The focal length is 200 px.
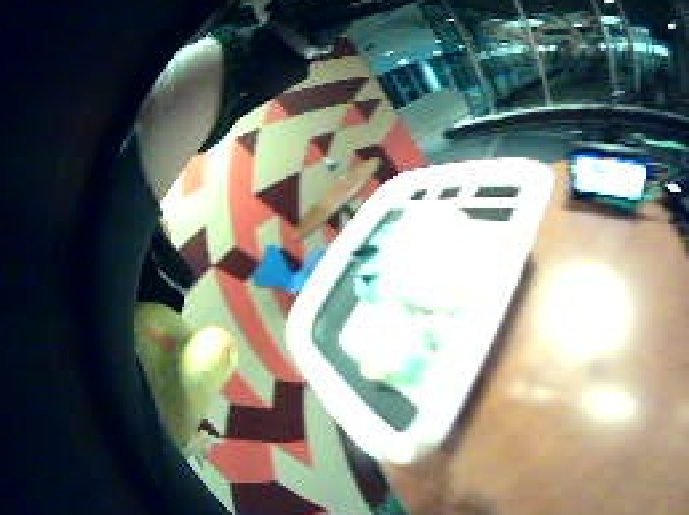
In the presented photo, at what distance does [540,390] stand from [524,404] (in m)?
0.024

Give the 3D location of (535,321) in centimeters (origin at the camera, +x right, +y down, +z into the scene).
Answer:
(22.3, 7.9, 16.1)

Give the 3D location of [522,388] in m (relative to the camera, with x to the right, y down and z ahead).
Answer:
(0.184, 0.151, 0.135)

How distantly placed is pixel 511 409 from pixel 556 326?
4.54 inches

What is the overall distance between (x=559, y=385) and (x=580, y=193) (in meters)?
0.312

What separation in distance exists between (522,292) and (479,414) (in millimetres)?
172

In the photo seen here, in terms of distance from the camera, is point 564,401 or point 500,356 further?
point 500,356

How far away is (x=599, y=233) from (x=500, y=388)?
270 mm

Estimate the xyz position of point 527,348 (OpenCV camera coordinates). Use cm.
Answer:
(20.4, 10.9, 15.4)

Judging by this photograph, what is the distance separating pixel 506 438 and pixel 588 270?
0.242 m

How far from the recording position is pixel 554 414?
0.090m

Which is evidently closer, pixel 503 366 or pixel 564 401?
pixel 564 401

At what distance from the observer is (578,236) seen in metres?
0.157

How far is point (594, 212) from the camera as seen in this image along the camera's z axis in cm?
14.4

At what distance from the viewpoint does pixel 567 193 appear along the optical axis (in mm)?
194

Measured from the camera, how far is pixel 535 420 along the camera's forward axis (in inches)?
4.08

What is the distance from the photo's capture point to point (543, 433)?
0.088 metres

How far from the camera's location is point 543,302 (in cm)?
16.3

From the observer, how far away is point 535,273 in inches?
7.46

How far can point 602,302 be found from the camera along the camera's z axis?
3.84 inches

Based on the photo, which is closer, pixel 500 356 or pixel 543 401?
pixel 543 401
